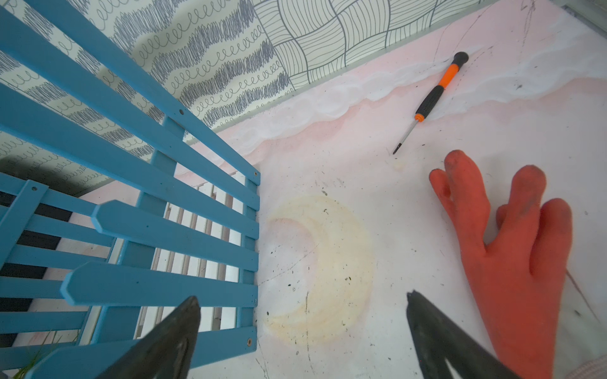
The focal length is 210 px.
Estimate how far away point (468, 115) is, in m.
0.235
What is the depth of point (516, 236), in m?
0.151
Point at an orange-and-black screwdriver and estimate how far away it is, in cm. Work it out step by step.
Position in the image: (460, 58)
Edge pixels: (393, 150), (465, 52)
Apparent size = √((465 − 393)² + (150 − 52)²) = 122 px
Real size ≈ 13.9 cm
Distance = focal length × real size ÷ apparent size = 210 × 13.9 ÷ 122 = 23.9 cm
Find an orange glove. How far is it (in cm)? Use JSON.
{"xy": [515, 269], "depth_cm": 14.8}
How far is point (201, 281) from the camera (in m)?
0.183
